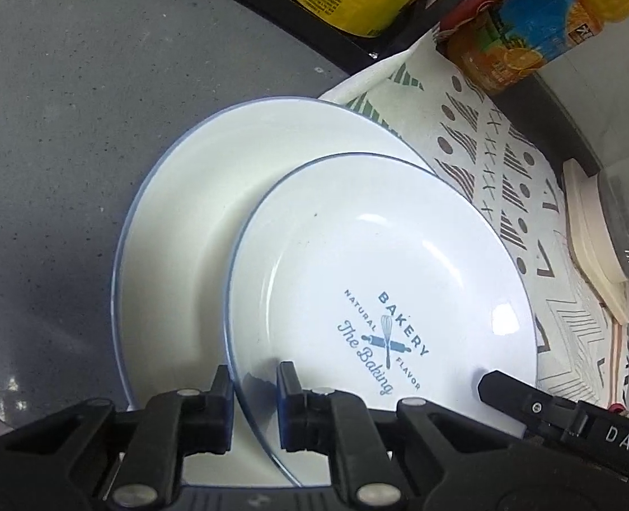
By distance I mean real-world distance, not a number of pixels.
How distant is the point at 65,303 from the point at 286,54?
8.57 inches

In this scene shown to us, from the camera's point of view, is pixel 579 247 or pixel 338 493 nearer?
pixel 338 493

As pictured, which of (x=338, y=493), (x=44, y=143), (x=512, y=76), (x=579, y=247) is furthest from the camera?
(x=579, y=247)

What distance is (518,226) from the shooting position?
368mm

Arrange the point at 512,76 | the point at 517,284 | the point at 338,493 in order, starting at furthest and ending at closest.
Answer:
the point at 512,76 > the point at 517,284 > the point at 338,493

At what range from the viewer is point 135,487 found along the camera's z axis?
0.184 feet

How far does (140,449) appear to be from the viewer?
0.068m

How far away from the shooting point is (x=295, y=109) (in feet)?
0.599

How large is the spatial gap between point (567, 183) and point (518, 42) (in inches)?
8.21

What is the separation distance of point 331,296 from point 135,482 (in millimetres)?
133

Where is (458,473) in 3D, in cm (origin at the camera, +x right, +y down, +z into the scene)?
(2.7, 3.8, 6.4)

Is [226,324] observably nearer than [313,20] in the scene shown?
Yes

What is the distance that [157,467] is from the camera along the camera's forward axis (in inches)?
2.46

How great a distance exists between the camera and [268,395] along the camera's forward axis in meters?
0.149

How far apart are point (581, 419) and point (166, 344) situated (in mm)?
168

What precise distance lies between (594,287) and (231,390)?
529 mm

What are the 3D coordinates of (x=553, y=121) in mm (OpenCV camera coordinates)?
(316, -175, 460)

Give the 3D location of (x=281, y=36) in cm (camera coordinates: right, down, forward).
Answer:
(-1.9, -15.9, 27.2)

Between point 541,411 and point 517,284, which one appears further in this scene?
point 517,284

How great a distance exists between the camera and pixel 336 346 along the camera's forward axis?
7.09 inches

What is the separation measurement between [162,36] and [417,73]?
0.725 ft

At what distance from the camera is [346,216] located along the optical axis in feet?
0.631

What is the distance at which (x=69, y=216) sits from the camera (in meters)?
0.167
